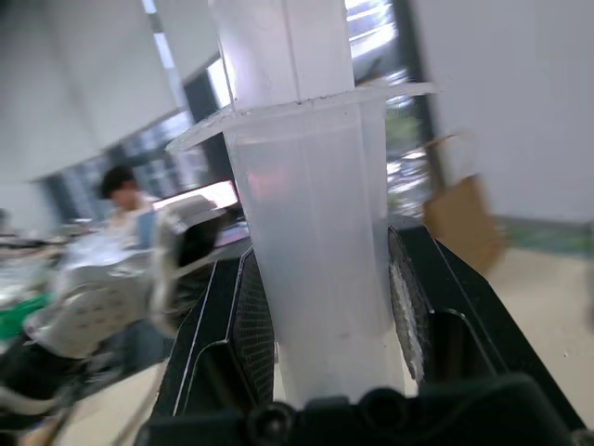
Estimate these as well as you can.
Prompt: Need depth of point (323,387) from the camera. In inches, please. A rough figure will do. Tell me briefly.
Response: In this image, the depth of point (323,387) is roughly 4 inches.

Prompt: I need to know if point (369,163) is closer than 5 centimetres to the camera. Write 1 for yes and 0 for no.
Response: 0

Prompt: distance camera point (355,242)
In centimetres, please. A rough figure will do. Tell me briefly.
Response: The estimated depth of point (355,242) from the camera is 8 centimetres.

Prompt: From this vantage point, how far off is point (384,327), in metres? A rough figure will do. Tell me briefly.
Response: From where the picture was taken, point (384,327) is about 0.09 metres away.

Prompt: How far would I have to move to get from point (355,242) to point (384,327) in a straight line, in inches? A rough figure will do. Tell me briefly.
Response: In the real scene, point (355,242) and point (384,327) are separated by 1 inch, point to point.

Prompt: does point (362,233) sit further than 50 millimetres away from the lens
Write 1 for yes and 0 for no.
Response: 1

